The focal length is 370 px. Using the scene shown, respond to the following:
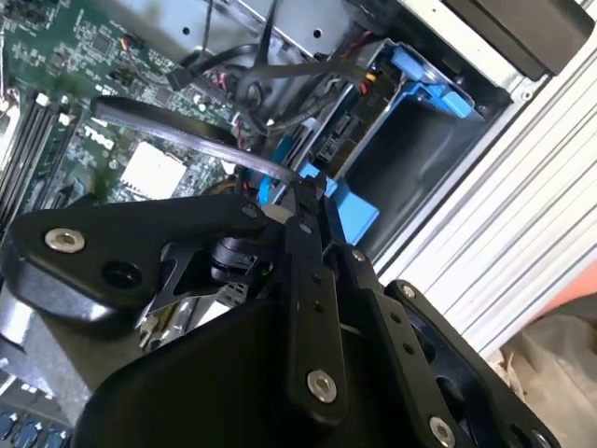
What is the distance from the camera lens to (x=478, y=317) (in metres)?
0.431

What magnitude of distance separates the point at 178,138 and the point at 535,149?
35.0 cm

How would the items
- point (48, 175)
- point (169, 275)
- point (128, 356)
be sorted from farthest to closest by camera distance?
point (48, 175)
point (169, 275)
point (128, 356)

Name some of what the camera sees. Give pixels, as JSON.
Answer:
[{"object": "flat black disk wire", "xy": [176, 127]}]

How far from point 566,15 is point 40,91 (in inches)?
13.76

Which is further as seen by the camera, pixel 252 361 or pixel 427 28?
pixel 427 28

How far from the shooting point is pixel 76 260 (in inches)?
2.63

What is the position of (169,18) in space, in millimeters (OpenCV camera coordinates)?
(-105, -168, 300)

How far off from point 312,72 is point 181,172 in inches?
7.92

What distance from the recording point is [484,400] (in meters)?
0.084

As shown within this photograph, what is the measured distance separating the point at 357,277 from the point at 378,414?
4.4 centimetres

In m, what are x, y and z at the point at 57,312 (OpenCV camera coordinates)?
(-0.043, 0.016, 0.065)

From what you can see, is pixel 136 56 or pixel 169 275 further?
pixel 136 56

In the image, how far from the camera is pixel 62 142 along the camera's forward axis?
1.029ft

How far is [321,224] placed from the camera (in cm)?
13.8

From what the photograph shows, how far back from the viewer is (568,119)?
343mm

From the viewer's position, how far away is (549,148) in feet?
1.161

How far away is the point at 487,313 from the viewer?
1.406 feet
